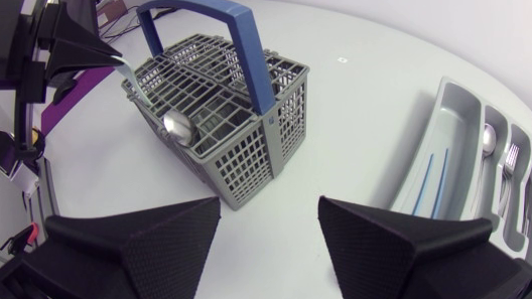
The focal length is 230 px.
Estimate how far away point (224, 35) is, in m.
0.57
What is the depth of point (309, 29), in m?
0.54
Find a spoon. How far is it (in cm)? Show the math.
Position in the image: (178, 127)
Edge pixels: (171, 137), (186, 115)
Size in the image = √((186 − 171)² + (137 − 115)²) = 27 px
Physical size ≈ 2.1 cm
Depth = focal length × physical size ÷ size in the image = 230 × 2.1 ÷ 27 = 17.9 cm
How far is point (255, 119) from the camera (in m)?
0.19
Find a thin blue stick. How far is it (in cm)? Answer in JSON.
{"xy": [424, 184], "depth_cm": 25.0}
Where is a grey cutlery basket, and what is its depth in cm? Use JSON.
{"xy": [232, 124], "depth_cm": 19.2}
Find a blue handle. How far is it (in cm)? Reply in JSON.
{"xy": [249, 43], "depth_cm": 14.9}
